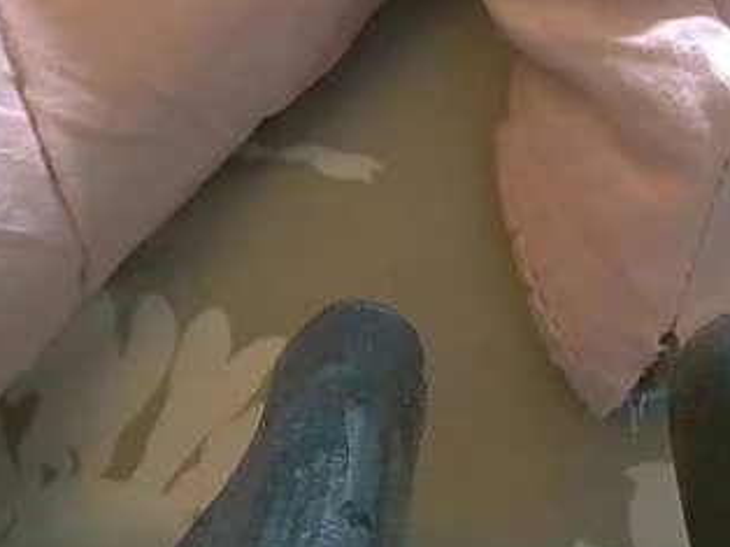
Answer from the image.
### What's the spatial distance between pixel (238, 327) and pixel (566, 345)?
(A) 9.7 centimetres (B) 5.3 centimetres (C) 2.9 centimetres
(B) 5.3 centimetres

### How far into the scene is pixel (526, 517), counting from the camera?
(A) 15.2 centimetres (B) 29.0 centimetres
(A) 15.2 centimetres

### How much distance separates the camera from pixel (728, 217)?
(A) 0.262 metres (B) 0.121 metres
(B) 0.121 metres

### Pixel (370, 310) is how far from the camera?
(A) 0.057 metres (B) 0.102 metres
(B) 0.102 metres

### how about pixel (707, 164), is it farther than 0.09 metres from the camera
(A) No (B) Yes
(B) Yes

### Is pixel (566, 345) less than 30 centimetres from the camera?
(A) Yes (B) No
(A) Yes

